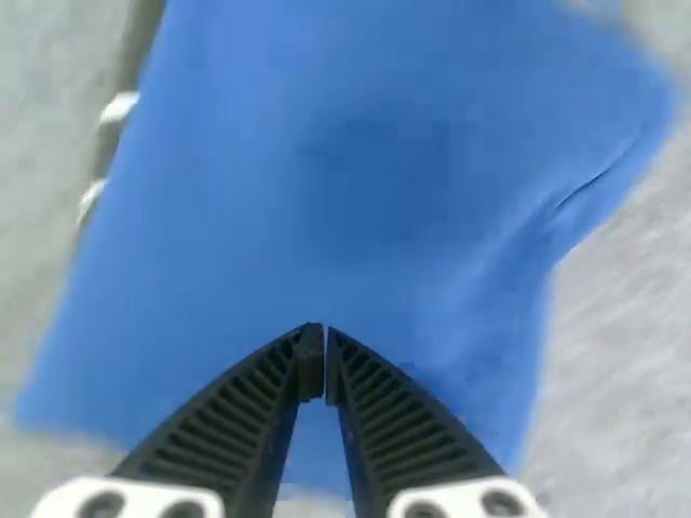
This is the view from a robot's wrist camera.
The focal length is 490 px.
Could you figure out which of pixel 219,95 and pixel 511,364 is farther away?
=> pixel 511,364
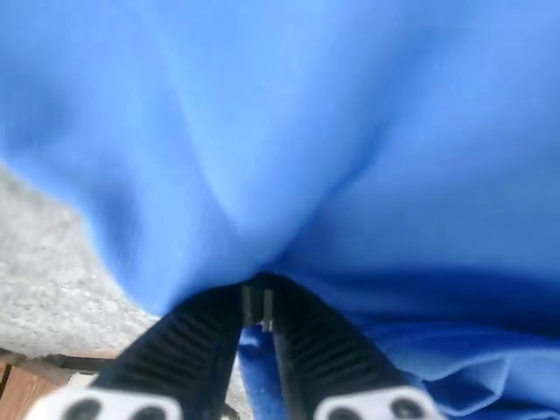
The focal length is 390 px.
Could you figure out which of pixel 88,360 and pixel 65,300 is farther away?
=> pixel 88,360
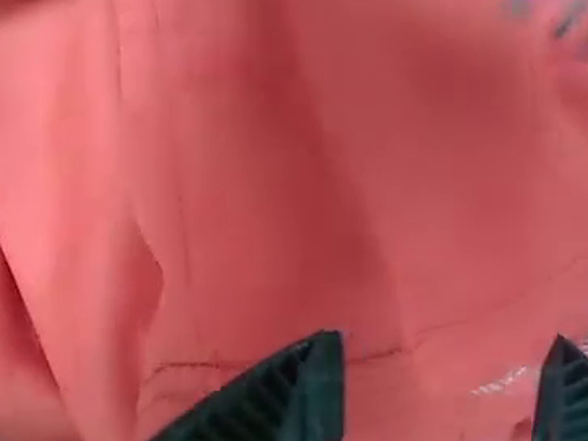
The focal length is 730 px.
Could you figure out which of pixel 57,185 and pixel 582,427 is farther away?
=> pixel 57,185
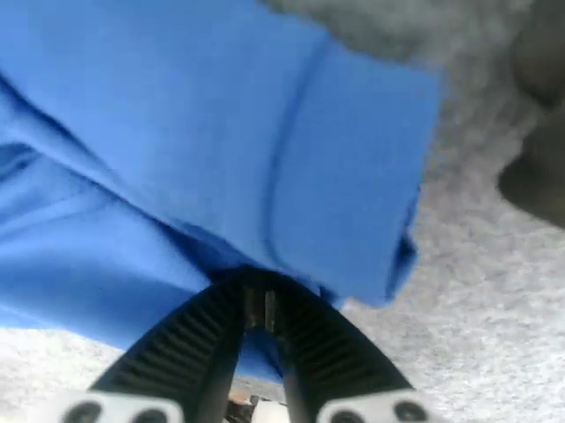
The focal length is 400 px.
Could you figure out which of pixel 154,18 and pixel 31,253 is farther away?
=> pixel 31,253
